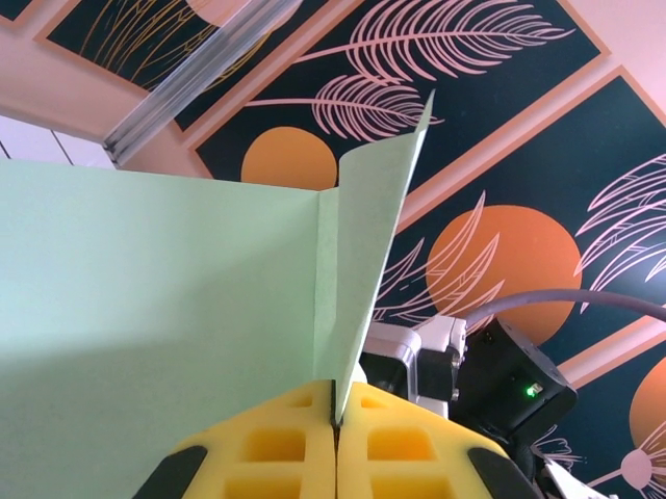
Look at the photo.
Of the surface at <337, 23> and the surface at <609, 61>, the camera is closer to the surface at <609, 61>.
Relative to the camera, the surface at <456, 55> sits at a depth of 65.1 centimetres.
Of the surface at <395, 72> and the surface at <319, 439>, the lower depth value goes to the surface at <319, 439>.
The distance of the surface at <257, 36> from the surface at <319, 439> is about 79.9 centimetres.
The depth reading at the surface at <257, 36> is 73.5 centimetres.
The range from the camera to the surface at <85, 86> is 64.7 centimetres.
